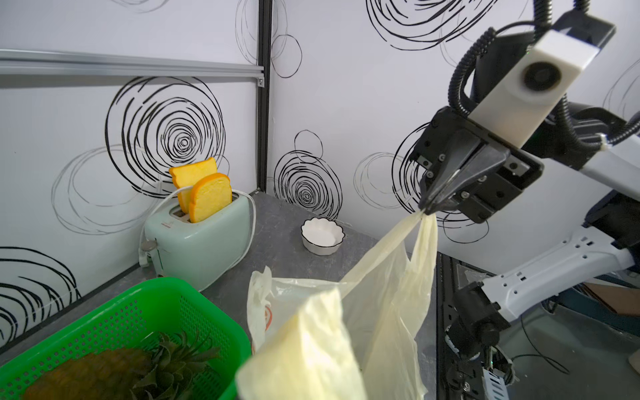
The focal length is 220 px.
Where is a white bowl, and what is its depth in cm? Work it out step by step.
Pixel: (323, 235)
Edges: (302, 236), (344, 236)
Apparent size = 344 - 302 = 42 px
True size ≈ 13.4 cm
Distance from the camera = focal length × true size / apparent size = 220 × 13.4 / 42 = 70.2 cm
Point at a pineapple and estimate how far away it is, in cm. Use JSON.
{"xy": [125, 374], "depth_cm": 30.5}
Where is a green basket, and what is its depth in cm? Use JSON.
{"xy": [161, 306], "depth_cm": 42.8}
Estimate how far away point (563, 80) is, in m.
0.145
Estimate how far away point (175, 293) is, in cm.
42.3
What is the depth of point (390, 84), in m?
0.645
